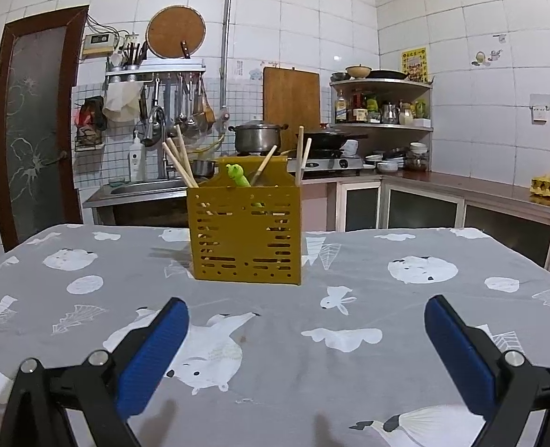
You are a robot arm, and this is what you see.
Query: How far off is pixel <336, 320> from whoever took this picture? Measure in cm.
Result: about 28.9 cm
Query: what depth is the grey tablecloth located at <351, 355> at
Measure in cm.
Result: about 23.3 cm
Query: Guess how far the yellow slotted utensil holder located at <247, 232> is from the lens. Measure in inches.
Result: about 14.6 in
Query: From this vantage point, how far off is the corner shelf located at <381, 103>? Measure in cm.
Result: about 190.0 cm
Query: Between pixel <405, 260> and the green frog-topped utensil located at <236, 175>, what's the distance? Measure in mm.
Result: about 287 mm
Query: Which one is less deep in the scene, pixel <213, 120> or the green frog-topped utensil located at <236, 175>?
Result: the green frog-topped utensil located at <236, 175>
